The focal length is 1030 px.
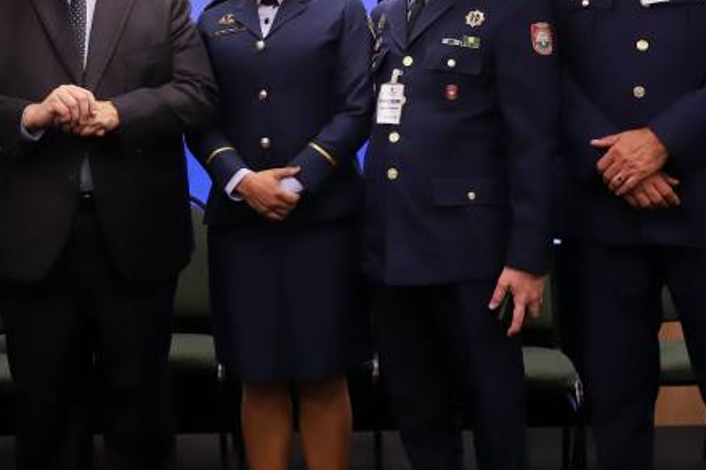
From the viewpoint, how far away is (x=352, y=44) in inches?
104

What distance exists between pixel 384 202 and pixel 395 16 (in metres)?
0.50

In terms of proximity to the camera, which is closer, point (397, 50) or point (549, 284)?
point (397, 50)

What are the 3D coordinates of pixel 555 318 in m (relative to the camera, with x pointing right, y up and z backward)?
(0.80, -0.33, -4.13)

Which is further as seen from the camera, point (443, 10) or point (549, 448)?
point (549, 448)

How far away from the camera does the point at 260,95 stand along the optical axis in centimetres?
263

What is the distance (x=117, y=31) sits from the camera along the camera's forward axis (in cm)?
248

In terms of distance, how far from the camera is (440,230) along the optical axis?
250 centimetres

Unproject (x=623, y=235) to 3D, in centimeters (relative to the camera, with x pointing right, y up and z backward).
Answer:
(63, 0, -243)

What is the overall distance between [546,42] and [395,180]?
19.2 inches

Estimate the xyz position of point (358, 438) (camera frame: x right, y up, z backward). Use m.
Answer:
(0.02, -0.88, -4.55)

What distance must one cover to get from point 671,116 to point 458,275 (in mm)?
608

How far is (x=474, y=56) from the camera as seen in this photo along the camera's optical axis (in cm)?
249

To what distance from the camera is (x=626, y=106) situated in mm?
2417

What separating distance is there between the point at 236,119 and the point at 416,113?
47 cm

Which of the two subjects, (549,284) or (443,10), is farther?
(549,284)

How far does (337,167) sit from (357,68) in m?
0.26

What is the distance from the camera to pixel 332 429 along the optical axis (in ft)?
8.99

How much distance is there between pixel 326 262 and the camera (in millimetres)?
2639

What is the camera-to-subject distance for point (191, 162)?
4945 mm

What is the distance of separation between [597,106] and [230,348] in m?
1.10
